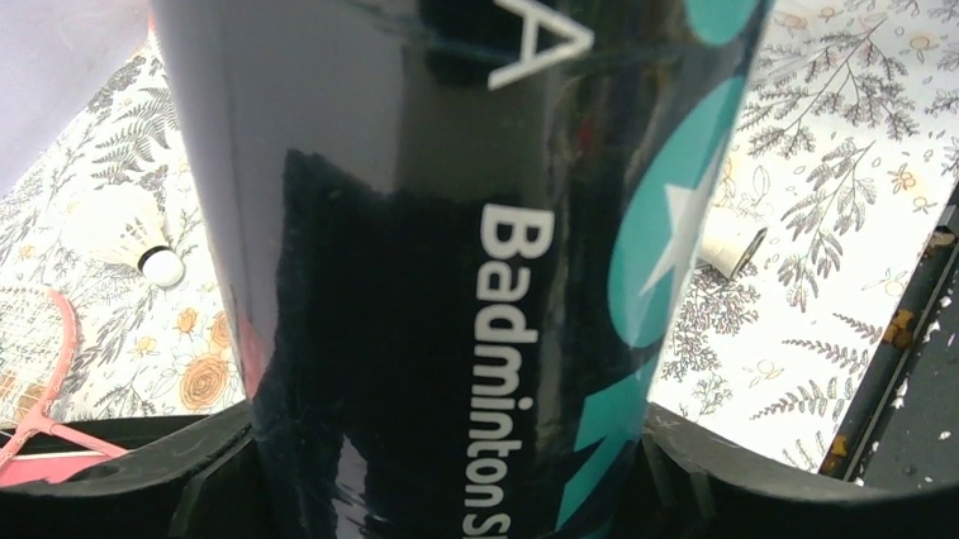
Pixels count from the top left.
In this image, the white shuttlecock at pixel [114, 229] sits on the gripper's left.
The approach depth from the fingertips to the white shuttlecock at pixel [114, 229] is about 0.22 m.
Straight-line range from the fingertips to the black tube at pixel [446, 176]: 0.10 m.
